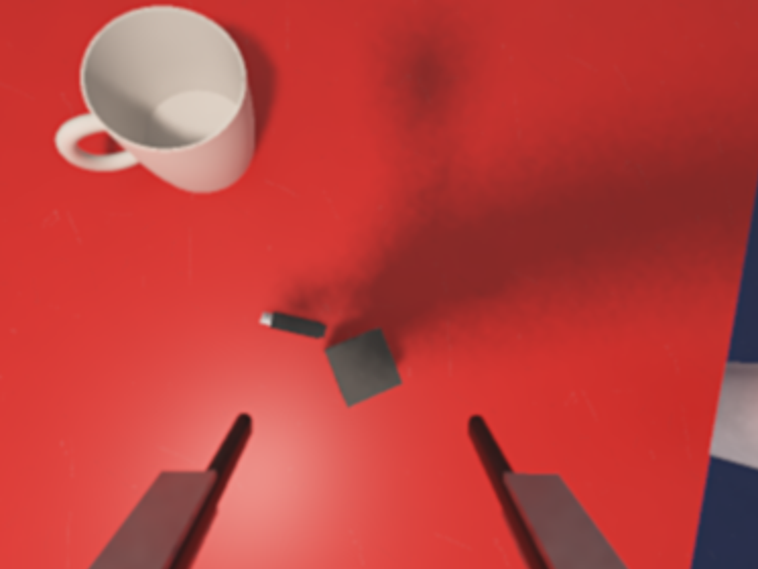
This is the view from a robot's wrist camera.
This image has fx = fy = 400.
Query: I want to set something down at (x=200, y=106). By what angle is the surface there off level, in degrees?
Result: 0
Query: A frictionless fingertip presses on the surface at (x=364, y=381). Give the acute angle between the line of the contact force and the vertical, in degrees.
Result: 0
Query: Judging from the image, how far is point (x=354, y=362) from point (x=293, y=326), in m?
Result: 0.06
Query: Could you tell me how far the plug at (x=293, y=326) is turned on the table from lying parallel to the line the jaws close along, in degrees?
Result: 12
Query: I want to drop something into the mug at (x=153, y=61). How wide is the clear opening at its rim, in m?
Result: 0.09
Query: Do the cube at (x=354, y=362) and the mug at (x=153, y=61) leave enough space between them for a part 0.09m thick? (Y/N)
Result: Y
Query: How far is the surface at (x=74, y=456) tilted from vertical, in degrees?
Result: 90
